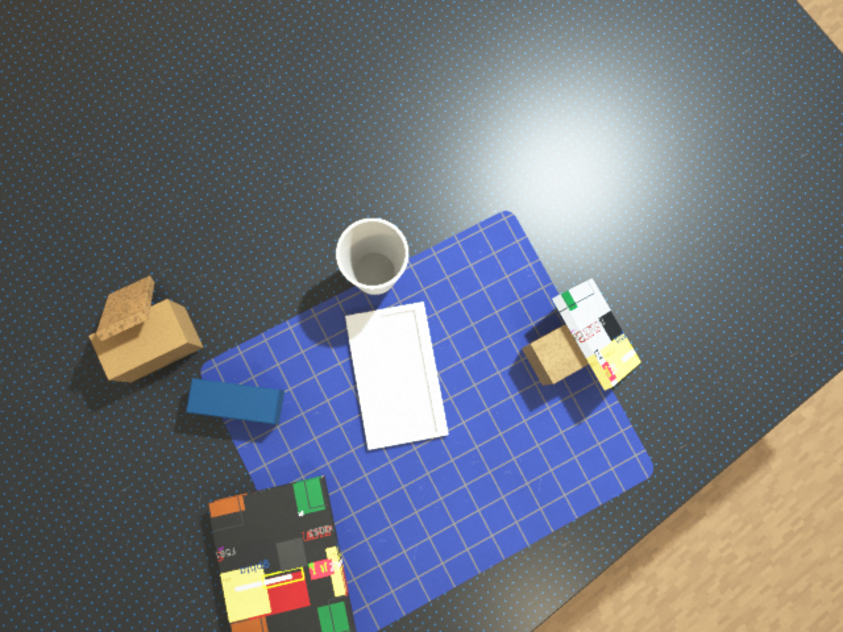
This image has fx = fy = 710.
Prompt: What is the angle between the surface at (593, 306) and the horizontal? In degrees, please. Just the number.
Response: 47

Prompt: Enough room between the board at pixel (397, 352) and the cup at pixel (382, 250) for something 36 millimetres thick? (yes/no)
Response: no

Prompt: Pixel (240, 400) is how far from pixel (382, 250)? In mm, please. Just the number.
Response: 240

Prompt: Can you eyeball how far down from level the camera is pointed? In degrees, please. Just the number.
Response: 82

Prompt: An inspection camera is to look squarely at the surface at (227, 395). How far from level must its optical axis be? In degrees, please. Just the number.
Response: 90

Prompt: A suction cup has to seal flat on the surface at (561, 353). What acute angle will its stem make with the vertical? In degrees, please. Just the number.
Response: 0

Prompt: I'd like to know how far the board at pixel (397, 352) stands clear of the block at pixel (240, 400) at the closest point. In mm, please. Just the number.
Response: 85

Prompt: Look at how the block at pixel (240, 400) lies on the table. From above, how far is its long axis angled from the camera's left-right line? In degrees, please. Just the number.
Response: 8

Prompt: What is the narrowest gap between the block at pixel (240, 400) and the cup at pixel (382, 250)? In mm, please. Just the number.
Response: 146

